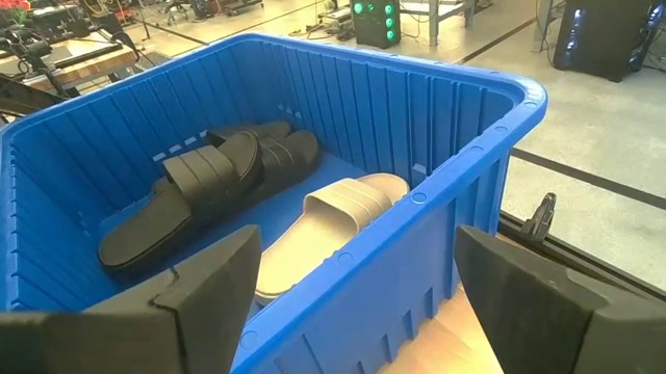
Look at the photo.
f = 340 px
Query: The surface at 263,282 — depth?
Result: about 0.396 m
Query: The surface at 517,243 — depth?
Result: about 0.410 m
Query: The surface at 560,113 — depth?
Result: about 1.999 m
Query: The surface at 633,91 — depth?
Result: about 2.022 m
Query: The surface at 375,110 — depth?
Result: about 0.466 m
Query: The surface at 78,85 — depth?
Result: about 1.445 m
